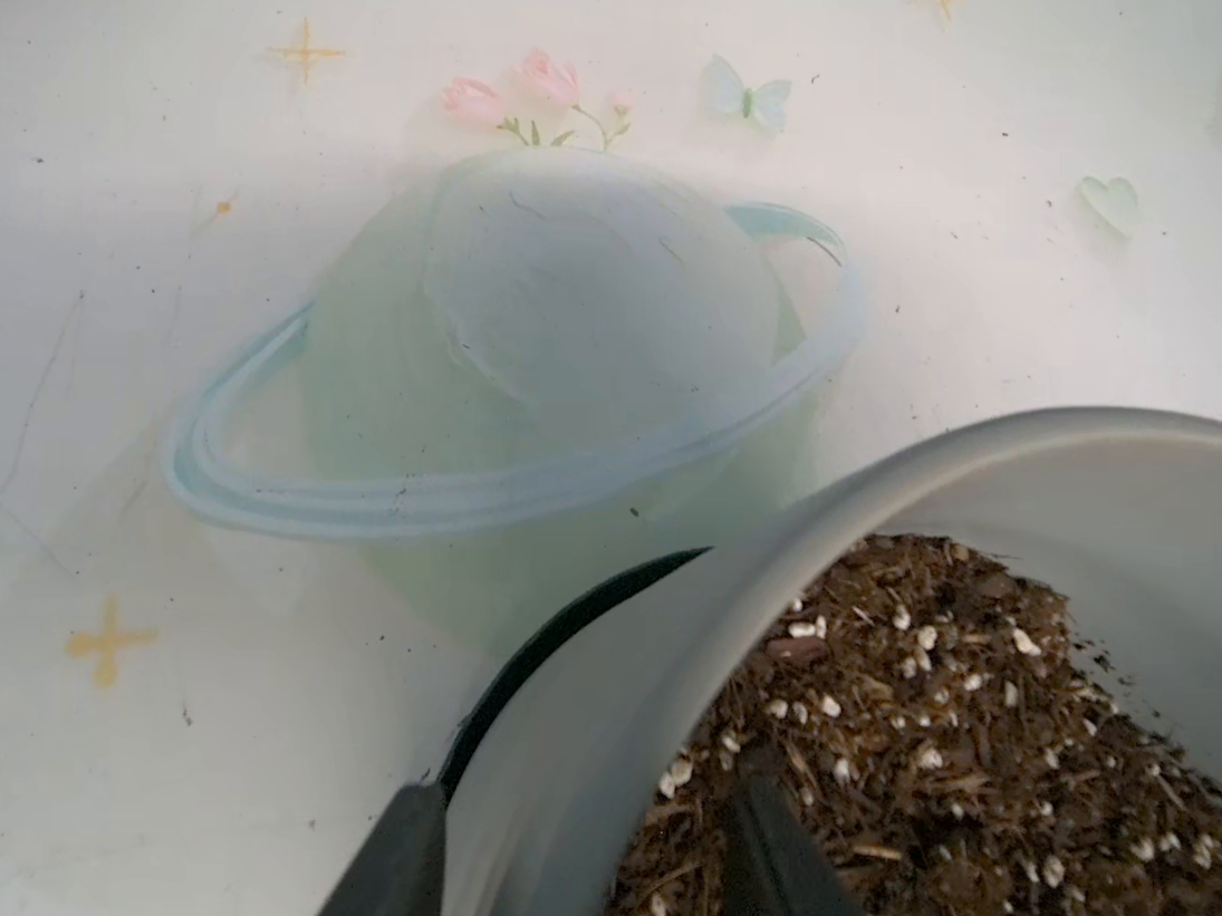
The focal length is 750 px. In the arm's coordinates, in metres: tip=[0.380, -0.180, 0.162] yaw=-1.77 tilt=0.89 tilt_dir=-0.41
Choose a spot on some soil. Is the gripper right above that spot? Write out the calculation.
Soil: pixel (1037, 854)
Where the gripper would land: (586, 794)
Offset right in the image: about 0.098 m
Offset up in the image: about -0.015 m
Image right, in the arm's axes = (cos(yaw), sin(yaw)) = (cos(-1.77), sin(-1.77)) = (-0.198, -0.980)
Image up, in the arm's axes = (-sin(yaw), cos(yaw)) = (0.980, -0.198)
Move = offset right * image right + offset up * image up = 0.098 * (-0.198, -0.980) + (-0.015) * (0.980, -0.198) = (-0.034, -0.093) m
Target = tip + move = (0.380, -0.180) + (-0.034, -0.093) = (0.346, -0.273) m
Distance to move = sqrt((-0.034)^2 + (-0.093)^2) = 0.099 m
Lined up (within 0.02 m)? 0.099 >= 0.02, so no
